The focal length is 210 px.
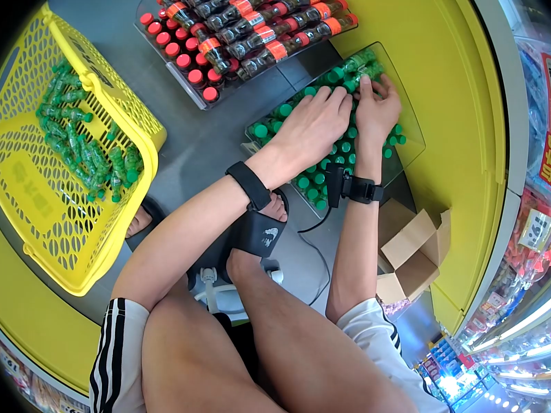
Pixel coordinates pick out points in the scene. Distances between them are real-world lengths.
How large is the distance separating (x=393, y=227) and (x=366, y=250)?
0.378 m

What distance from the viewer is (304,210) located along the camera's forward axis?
0.539 metres

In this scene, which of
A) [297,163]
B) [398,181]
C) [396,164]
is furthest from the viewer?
[398,181]

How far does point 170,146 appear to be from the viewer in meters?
0.403

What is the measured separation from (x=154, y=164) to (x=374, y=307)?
0.354m

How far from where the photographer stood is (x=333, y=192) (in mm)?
332

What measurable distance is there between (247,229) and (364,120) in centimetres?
32.3

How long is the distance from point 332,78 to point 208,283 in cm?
51.9

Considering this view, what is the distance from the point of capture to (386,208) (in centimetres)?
59.1

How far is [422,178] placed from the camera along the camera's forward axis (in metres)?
0.466

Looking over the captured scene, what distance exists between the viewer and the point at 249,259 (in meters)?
0.424

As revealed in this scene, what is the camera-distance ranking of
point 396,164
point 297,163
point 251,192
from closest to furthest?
point 251,192 < point 297,163 < point 396,164

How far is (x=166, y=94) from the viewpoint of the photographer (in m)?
0.345

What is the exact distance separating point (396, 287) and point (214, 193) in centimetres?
53.8

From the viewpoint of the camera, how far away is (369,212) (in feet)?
0.952

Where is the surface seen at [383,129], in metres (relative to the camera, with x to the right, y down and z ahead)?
(0.155, -0.114, 0.265)

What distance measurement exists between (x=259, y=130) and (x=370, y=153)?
6.84 inches

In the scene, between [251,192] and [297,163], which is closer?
[251,192]

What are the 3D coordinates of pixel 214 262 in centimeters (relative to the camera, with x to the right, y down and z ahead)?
(-16.5, 14.8, 54.2)

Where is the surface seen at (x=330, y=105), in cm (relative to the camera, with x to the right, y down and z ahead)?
(7.4, -14.1, 26.2)

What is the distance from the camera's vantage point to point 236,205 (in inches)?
9.47

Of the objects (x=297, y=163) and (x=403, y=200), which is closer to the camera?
(x=297, y=163)
